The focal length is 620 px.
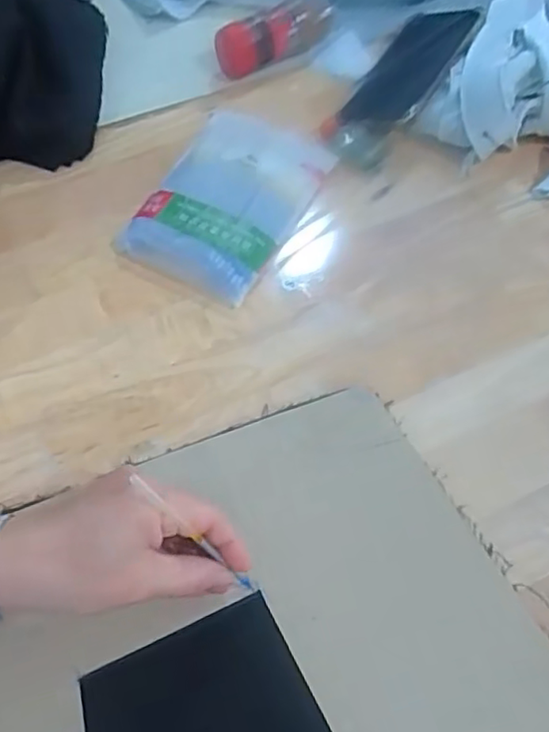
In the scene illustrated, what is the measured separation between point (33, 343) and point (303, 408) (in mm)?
198

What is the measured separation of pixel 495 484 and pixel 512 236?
0.221 metres

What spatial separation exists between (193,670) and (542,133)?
52.1 cm

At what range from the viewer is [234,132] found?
0.549 metres

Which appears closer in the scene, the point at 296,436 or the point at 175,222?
the point at 296,436

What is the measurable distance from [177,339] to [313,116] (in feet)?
0.852

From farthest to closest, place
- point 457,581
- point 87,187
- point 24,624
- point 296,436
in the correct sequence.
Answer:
point 87,187
point 296,436
point 457,581
point 24,624

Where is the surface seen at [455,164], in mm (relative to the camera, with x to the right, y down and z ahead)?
(149, -164, 561)

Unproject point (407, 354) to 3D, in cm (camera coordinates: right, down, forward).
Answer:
(9.4, -0.6, 45.5)

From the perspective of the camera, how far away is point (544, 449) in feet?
1.384

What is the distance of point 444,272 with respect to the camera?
1.641 ft

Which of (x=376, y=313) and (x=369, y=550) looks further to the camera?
(x=376, y=313)

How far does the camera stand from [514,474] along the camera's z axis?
1.339 ft

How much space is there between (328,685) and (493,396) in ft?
0.747

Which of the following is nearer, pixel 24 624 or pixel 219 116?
pixel 24 624

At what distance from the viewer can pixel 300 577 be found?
1.160 ft

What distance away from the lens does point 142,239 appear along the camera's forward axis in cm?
48.3

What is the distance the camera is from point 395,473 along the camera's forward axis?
39.3 centimetres

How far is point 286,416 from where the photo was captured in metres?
0.412

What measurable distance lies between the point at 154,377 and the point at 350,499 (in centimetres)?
16.1

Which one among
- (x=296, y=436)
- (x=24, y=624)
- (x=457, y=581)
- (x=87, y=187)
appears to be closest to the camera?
(x=24, y=624)

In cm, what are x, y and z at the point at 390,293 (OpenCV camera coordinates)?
(8.6, -5.1, 48.5)

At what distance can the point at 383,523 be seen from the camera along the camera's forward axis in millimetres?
375
